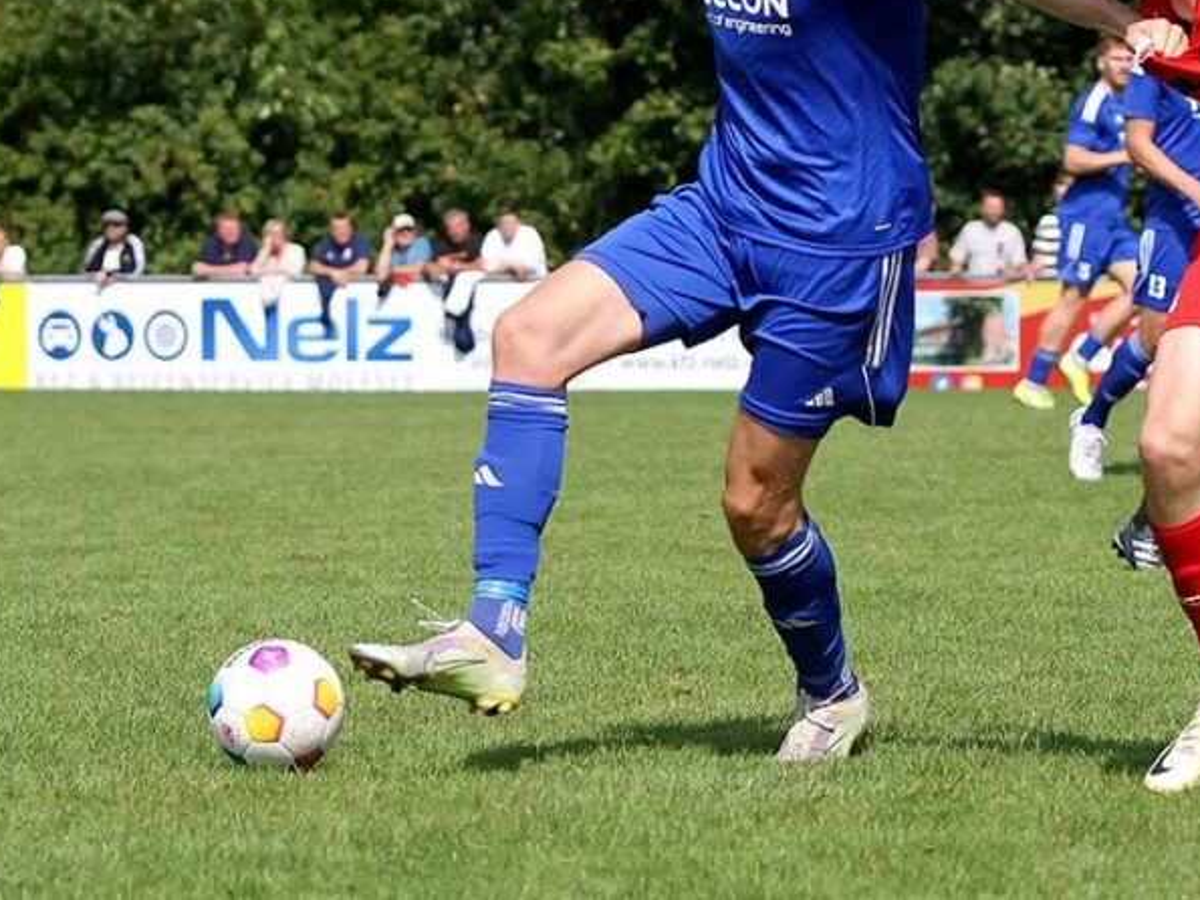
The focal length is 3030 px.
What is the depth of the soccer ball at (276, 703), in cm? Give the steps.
Edge pixels: (206, 703), (346, 703)
Actual size ≈ 31.3 cm
Size in pixels = 346 − 206 = 140 px
Depth = focal length × actual size ÷ size in pixels = 3030 × 31.3 ÷ 140 = 677.4 cm
